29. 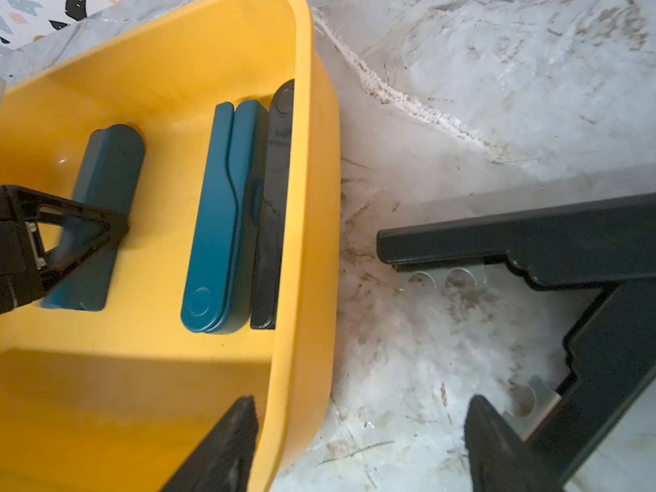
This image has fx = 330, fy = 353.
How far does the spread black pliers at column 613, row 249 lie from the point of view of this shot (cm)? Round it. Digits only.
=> 11
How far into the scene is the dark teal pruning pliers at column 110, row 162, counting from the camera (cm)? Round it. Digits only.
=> 27
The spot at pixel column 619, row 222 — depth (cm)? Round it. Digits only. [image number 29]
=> 11
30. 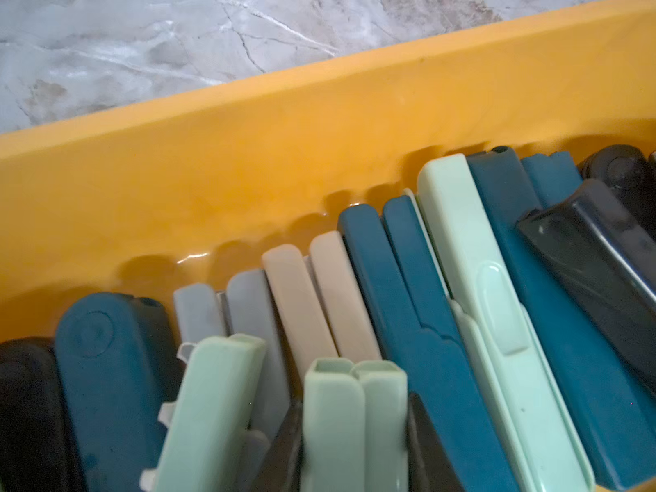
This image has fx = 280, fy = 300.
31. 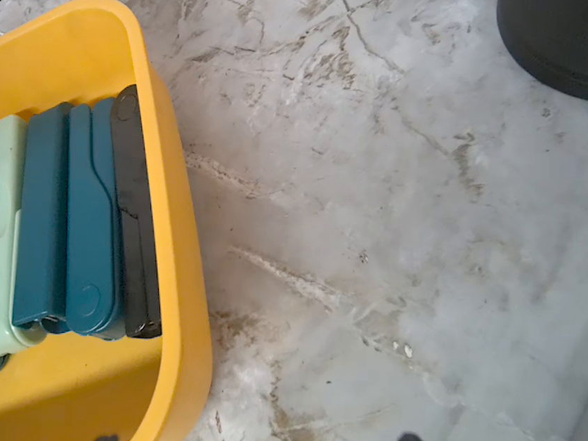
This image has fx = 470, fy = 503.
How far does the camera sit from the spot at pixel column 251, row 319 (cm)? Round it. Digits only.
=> 25
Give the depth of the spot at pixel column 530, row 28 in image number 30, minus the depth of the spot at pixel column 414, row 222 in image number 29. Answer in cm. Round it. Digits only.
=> -9
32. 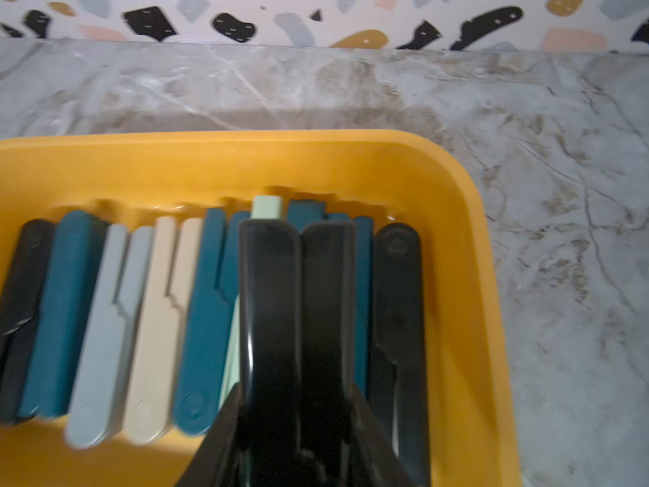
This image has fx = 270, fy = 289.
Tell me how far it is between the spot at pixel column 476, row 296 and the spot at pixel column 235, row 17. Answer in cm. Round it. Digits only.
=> 33
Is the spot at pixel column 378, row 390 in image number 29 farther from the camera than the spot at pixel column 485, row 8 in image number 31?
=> No
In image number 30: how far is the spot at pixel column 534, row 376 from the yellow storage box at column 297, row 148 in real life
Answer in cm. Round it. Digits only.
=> 12
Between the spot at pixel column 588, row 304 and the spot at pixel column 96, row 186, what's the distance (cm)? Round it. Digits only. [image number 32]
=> 38
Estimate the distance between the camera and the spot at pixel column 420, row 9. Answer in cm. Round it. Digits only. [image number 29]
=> 21
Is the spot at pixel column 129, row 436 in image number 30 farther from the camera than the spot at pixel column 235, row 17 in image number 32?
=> No
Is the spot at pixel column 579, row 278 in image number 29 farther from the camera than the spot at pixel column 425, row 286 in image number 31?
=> No
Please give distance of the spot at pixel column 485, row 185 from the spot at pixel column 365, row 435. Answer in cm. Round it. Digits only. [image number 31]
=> 13
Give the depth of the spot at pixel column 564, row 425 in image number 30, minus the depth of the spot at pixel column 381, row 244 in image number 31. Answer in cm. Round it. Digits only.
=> -16
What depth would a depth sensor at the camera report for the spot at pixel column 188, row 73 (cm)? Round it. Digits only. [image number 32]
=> 27
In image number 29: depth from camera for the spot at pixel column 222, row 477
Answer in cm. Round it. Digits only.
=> 8
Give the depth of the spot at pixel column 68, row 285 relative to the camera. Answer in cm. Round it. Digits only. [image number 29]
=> 25
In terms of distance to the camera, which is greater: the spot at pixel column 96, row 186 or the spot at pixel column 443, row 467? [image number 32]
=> spot at pixel column 96, row 186
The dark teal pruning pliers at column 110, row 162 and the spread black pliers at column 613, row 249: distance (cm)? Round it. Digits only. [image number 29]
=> 32
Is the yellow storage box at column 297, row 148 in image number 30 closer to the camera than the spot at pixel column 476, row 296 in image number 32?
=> Yes
